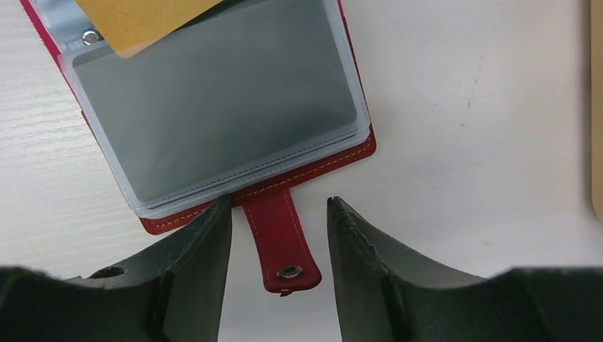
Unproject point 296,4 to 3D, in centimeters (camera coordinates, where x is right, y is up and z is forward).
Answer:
(-0.2, 5.5, 11.7)

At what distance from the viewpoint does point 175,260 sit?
8.1 cm

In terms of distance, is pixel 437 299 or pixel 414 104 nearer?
pixel 437 299

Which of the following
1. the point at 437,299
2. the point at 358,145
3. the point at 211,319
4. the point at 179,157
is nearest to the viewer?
the point at 437,299

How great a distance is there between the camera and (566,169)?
186mm

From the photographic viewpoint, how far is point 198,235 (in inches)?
3.84

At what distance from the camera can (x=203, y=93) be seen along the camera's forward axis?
119 millimetres

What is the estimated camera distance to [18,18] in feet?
0.376

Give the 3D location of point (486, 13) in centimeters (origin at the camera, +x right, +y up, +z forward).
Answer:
(7.5, 6.4, 15.0)

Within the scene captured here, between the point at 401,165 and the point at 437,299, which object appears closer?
the point at 437,299

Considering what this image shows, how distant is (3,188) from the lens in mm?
132

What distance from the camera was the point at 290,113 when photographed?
12.7 cm

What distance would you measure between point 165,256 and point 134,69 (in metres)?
0.064

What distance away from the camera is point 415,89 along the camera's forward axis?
15.4 cm

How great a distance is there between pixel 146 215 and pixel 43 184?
0.046 metres

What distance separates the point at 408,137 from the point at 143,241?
0.123 meters

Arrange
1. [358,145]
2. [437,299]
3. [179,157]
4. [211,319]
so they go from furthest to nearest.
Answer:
1. [358,145]
2. [179,157]
3. [211,319]
4. [437,299]

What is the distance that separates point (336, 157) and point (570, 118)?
0.386ft

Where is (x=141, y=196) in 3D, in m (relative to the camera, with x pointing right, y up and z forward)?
(-0.056, -0.009, 0.125)

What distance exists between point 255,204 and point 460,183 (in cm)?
9.9

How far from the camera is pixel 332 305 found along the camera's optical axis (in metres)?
0.185

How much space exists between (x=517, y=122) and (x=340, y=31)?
0.102 m

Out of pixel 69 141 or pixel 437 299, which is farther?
pixel 69 141
